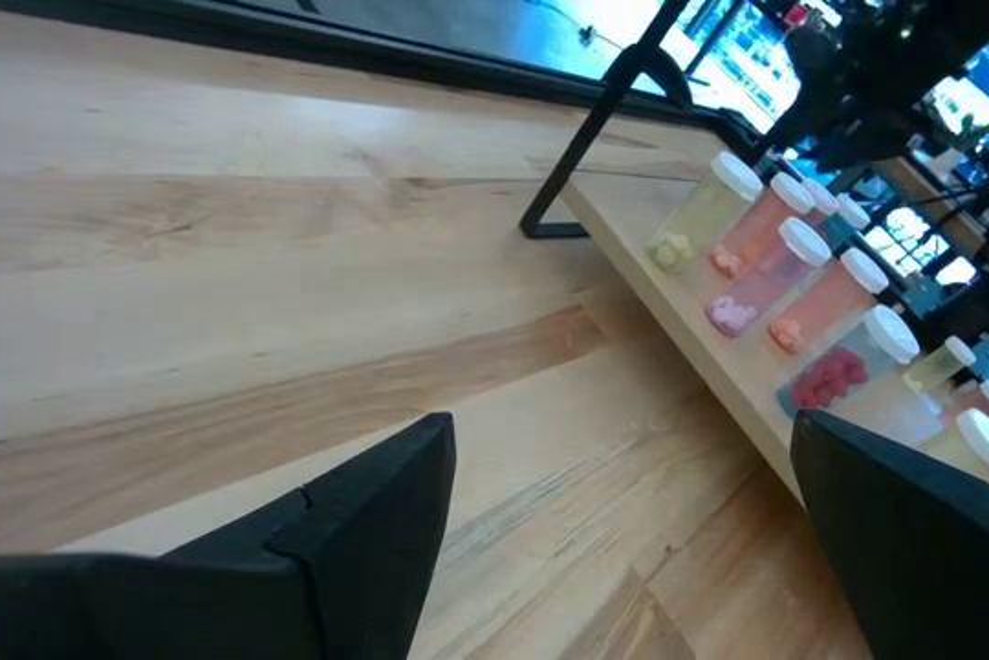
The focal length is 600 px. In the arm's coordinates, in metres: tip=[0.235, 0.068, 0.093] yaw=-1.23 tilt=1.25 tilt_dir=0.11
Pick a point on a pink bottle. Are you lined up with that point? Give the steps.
Pink bottle: at (781, 266)
Where the gripper would land if lowered straight down: (397, 631)
Error right in the image ≈ 0.114 m
Error up in the image ≈ 0.158 m
Image right, in the arm's axes = (cos(yaw), sin(yaw)) = (cos(-1.23), sin(-1.23)) = (0.334, -0.942)
Image up, in the arm's axes = (-sin(yaw), cos(yaw)) = (0.942, 0.334)
Move = error right × image right + error up × image up = 0.114 × (0.334, -0.942) + 0.158 × (0.942, 0.334) = (0.187, -0.055) m
Goal = tip + move = (0.235, 0.068) + (0.187, -0.055) = (0.422, 0.013) m
Length of the move = √(0.187² + (-0.055)²) = 0.195 m
Lined up (within 0.02 m)? 0.195 ≥ 0.02, so no
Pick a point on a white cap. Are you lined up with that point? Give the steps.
White cap: at (887, 329)
Where the gripper would land if lowered straight down: (397, 631)
Error right in the image ≈ 0.149 m
Error up in the image ≈ 0.120 m
Image right, in the arm's axes = (cos(yaw), sin(yaw)) = (cos(-1.23), sin(-1.23)) = (0.334, -0.942)
Image up, in the arm's axes = (-sin(yaw), cos(yaw)) = (0.942, 0.334)
Move = error right × image right + error up × image up = 0.149 × (0.334, -0.942) + 0.120 × (0.942, 0.334) = (0.163, -0.100) m
Goal = tip + move = (0.235, 0.068) + (0.163, -0.100) = (0.398, -0.032) m
Length of the move = √(0.163² + (-0.100)²) = 0.191 m
Lined up (within 0.02 m)? 0.191 ≥ 0.02, so no
